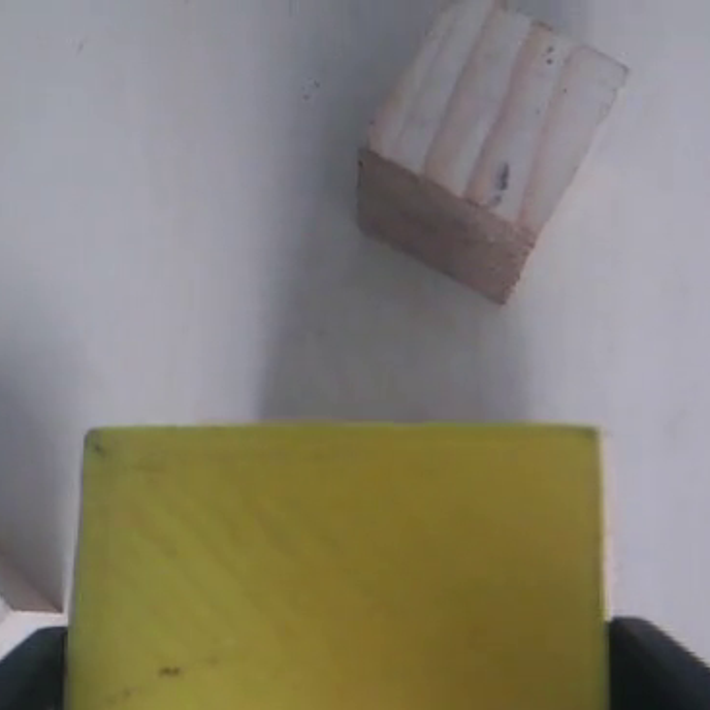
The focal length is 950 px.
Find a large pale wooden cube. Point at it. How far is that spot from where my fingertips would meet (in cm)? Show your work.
Where the fingertips would meet: pixel (341, 694), depth ≈ 12.0 cm
Large pale wooden cube: pixel (480, 140), depth ≈ 23.4 cm
Ahead = object depth - fingertip depth = 23.4 - 12.0 = 11.4 cm
Right of the fingertips ≈ 3.5 cm
Down from the fingertips ≈ -10.3 cm
Distance = √(ahead² + right² + down²) = √(11.4² + 3.5² + (-10.3)²) = 15.8 cm
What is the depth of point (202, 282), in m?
0.281
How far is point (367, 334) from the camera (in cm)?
27.6
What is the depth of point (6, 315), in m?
0.282
